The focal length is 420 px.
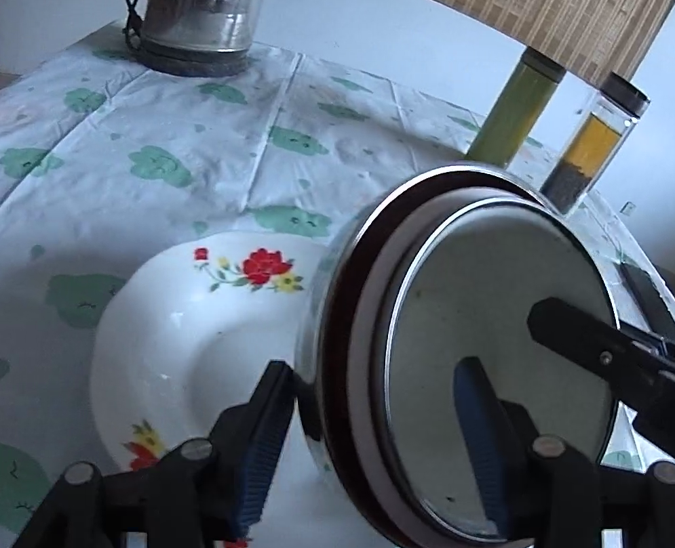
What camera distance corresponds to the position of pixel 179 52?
0.431 metres

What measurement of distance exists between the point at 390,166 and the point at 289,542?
1.253 feet

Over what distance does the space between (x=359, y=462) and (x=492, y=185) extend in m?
0.094

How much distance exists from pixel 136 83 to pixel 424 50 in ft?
4.985

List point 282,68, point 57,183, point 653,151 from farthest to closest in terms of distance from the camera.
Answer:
point 653,151 > point 282,68 > point 57,183

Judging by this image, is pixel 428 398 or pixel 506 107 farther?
pixel 506 107

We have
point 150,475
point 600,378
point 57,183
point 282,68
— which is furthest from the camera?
point 282,68

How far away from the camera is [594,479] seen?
59 millimetres

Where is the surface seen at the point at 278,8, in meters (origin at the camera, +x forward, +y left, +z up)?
(1.451, 0.269, 1.092)

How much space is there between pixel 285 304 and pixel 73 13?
81.41 inches

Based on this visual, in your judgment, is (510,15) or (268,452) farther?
(510,15)

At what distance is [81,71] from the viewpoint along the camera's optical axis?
1.262 feet

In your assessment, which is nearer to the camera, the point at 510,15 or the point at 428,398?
the point at 428,398

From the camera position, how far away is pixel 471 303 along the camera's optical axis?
147 millimetres

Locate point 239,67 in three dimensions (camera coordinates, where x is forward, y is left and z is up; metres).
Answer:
(0.491, 0.135, 0.272)

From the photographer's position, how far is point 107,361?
0.149 m

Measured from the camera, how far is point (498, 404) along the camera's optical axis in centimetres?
9.0

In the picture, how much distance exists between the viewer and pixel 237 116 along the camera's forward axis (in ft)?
1.333

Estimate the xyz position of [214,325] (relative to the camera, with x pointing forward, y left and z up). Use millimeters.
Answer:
(209, 64, -27)

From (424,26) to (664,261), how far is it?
2484 millimetres

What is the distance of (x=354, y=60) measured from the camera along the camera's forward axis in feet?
5.311

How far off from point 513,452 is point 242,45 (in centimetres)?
55.0

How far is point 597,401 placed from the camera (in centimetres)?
12.6
